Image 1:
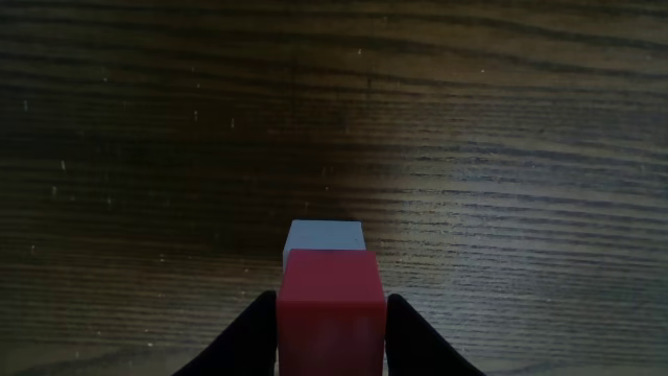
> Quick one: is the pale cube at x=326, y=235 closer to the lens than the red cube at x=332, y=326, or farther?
Farther
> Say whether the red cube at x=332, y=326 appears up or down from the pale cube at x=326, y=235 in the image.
Down
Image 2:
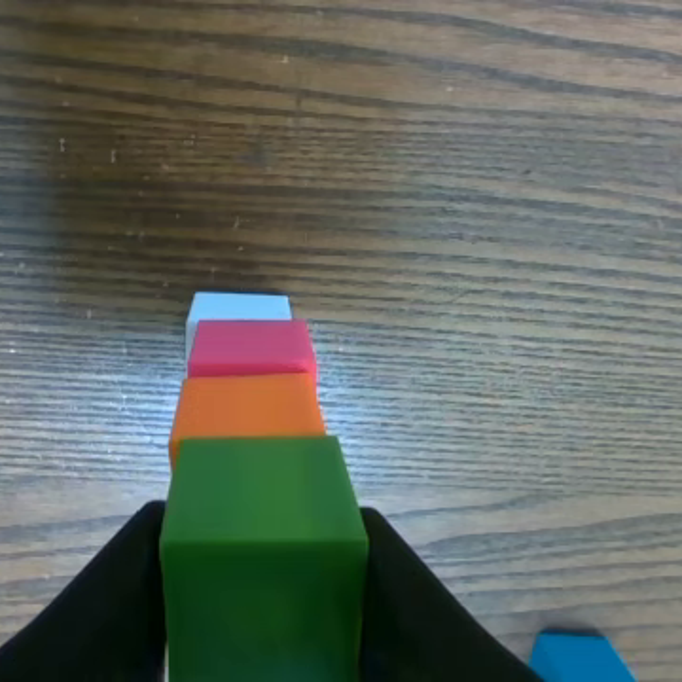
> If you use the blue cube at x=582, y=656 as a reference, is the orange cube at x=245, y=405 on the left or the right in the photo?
Left
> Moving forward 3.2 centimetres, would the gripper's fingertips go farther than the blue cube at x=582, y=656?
No
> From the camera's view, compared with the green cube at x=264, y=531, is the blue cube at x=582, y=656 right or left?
Right
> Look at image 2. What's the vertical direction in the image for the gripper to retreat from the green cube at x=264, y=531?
Down
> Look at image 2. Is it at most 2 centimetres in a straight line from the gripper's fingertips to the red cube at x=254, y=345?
No
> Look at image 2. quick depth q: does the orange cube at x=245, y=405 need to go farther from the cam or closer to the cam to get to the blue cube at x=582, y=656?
Farther
